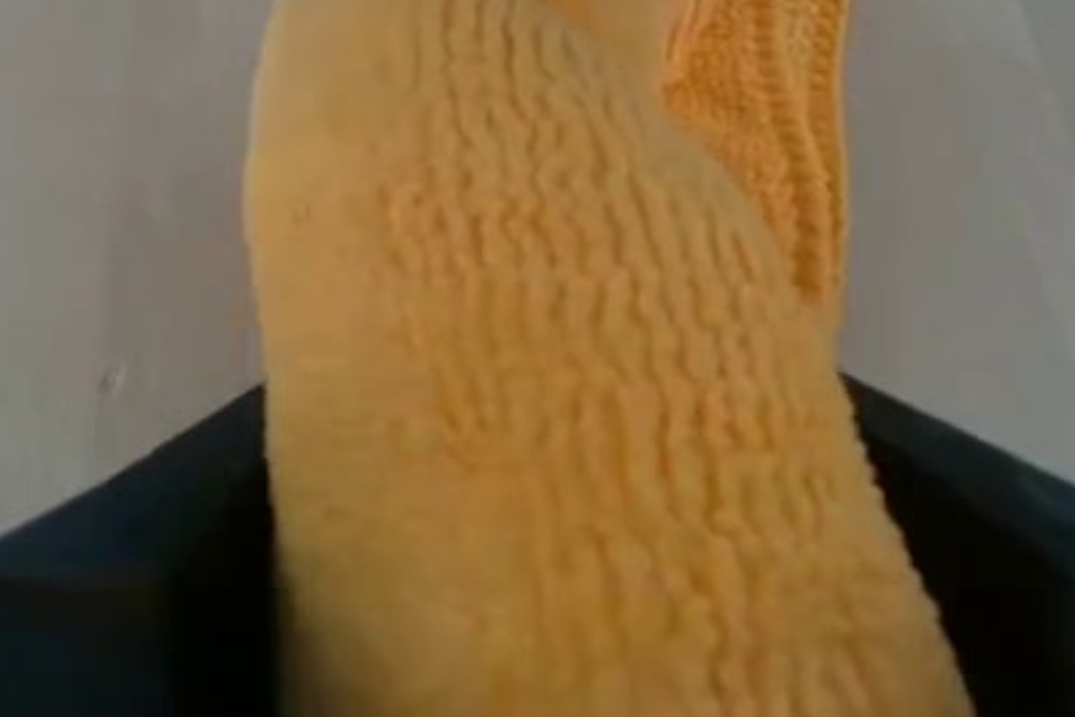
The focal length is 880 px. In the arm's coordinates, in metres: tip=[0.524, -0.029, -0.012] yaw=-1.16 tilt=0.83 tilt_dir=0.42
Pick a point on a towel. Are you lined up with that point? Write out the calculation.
Towel: at (537, 389)
Spot straight below the gripper: (566, 404)
Error right in the image ≈ -0.006 m
Error up in the image ≈ -0.013 m
Image right, in the arm's axes = (cos(yaw), sin(yaw)) = (cos(-1.16), sin(-1.16)) = (0.399, -0.917)
Image up, in the arm's axes = (-sin(yaw), cos(yaw)) = (0.917, 0.399)
Move = error right × image right + error up × image up = -0.006 × (0.399, -0.917) + (-0.013) × (0.917, 0.399) = (-0.014, 0.000) m
Goal = tip + move = (0.524, -0.029) + (-0.014, 0.000) = (0.510, -0.029) m
Distance to move = √((-0.014)² + 0.000²) = 0.014 m
Lined up (within 0.02 m)? 0.014 < 0.02, so yes
